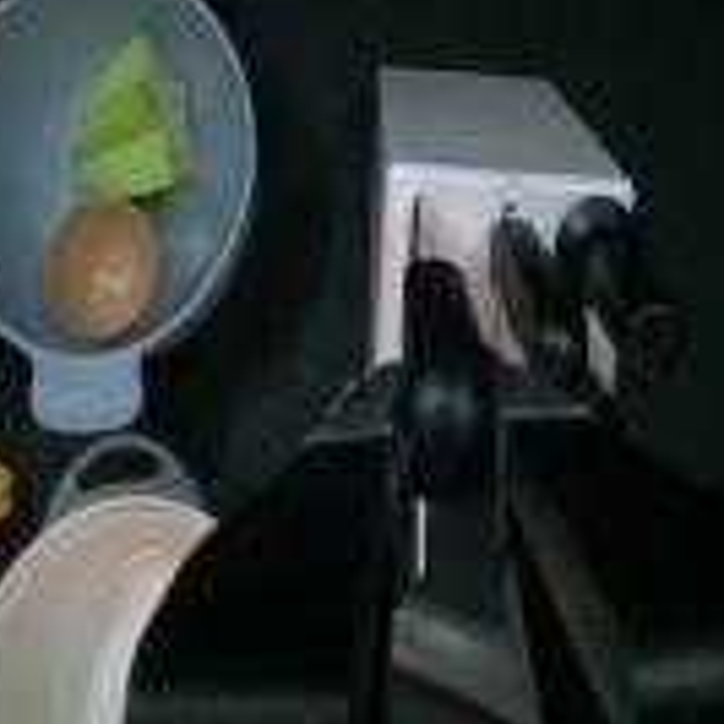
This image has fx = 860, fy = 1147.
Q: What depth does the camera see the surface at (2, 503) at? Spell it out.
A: thirty-four centimetres
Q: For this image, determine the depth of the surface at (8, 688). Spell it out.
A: thirty-one centimetres
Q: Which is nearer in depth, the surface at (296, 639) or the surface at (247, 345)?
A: the surface at (296, 639)
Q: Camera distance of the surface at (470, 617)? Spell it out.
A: thirty-two centimetres
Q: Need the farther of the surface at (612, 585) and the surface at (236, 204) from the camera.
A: the surface at (236, 204)
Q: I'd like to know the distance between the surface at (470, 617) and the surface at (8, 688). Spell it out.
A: seventeen centimetres
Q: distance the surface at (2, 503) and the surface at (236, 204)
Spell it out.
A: thirteen centimetres
